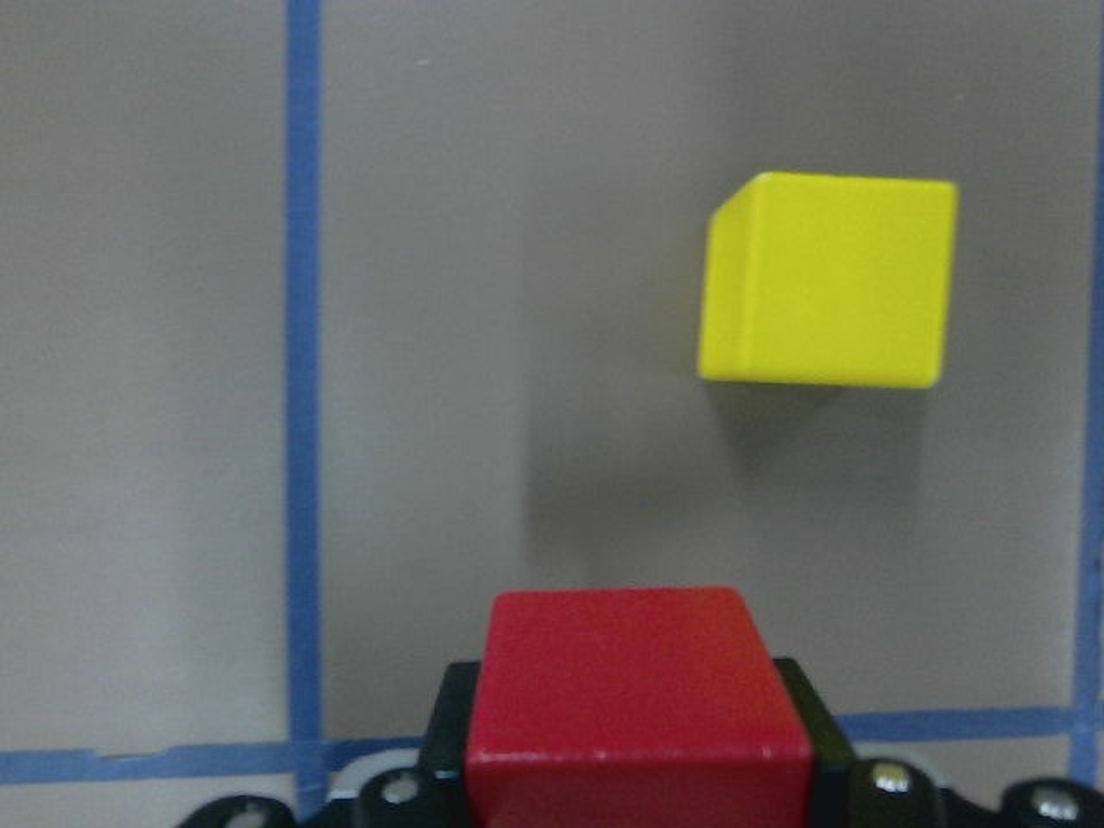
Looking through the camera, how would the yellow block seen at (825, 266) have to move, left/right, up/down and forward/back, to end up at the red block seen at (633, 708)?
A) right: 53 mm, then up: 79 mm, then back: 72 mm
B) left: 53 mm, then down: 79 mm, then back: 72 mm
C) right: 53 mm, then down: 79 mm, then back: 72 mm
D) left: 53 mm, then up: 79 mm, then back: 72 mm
B)
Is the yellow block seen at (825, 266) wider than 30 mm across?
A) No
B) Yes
B)
